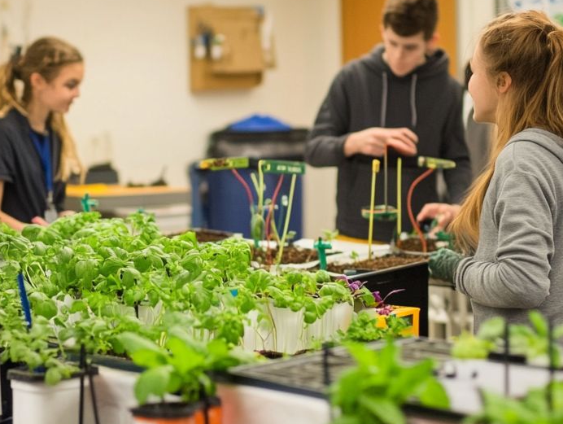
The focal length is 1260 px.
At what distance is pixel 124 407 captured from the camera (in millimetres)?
2126

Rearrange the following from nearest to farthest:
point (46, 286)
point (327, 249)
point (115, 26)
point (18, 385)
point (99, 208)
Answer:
point (18, 385) < point (46, 286) < point (327, 249) < point (99, 208) < point (115, 26)

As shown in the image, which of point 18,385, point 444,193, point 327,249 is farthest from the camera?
point 444,193

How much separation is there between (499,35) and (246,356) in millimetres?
857

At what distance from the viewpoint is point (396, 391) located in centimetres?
166

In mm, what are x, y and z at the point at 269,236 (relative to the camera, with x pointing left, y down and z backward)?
(40, 83, -4287)

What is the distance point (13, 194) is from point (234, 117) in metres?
4.18

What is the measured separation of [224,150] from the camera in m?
7.84

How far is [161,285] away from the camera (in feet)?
8.15

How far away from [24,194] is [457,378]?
8.57 ft

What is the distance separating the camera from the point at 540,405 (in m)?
1.57

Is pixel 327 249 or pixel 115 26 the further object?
pixel 115 26

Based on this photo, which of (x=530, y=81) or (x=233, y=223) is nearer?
(x=530, y=81)

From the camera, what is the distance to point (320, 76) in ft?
28.3

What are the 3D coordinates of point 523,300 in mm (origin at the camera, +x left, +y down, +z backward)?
(-440, 161, -2295)

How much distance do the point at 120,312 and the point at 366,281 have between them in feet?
3.79

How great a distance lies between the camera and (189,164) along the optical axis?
7791 mm

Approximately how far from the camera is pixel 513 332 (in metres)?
1.82

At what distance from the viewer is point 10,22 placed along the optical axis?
704cm

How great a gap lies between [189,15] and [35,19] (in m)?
1.15

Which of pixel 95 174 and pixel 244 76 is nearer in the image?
pixel 95 174

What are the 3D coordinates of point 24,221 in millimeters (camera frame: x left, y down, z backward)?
(861, 33, -4213)

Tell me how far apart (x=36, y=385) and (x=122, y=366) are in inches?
5.8
